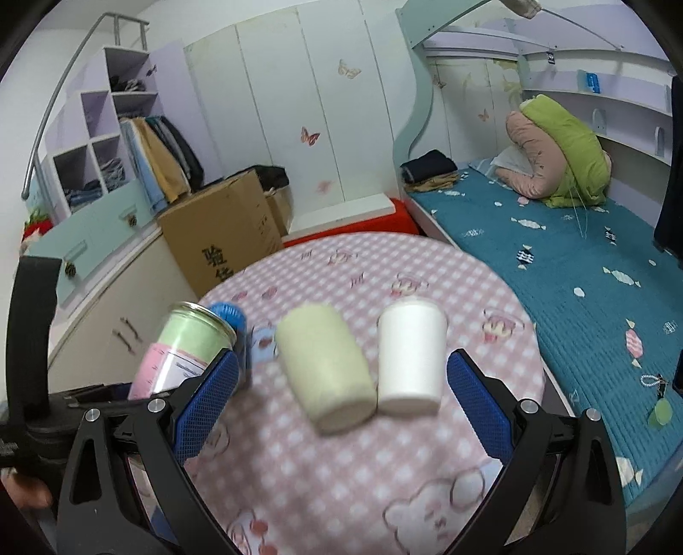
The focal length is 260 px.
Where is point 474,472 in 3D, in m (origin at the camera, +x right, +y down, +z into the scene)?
(0.104, 0.152, 0.144)

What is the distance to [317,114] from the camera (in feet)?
4.567

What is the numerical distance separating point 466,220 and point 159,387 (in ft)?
3.842

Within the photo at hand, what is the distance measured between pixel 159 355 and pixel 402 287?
30.4 centimetres

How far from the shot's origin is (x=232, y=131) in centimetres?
139.6

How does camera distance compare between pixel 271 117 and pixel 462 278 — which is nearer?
pixel 462 278

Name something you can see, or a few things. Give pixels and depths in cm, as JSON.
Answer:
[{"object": "white cup", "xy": [410, 354], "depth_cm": 19.9}, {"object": "cardboard box", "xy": [222, 231], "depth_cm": 102.2}, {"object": "bed", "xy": [567, 272], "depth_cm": 61.5}, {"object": "pale yellow cup", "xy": [326, 368], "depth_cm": 19.9}]

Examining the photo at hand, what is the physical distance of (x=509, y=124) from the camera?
3.583 feet

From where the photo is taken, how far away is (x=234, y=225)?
3.333 feet

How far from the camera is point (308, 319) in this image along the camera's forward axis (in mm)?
239

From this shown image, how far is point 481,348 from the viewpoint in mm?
242

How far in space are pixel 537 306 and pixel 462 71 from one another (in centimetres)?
159.9

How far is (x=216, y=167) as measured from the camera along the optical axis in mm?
1459

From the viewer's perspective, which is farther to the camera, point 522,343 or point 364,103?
point 364,103

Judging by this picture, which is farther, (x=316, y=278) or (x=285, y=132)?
(x=285, y=132)

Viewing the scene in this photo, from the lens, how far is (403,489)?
0.498 feet

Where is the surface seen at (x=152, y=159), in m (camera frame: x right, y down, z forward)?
(-0.943, -0.593, 0.974)

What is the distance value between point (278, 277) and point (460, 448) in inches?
15.66
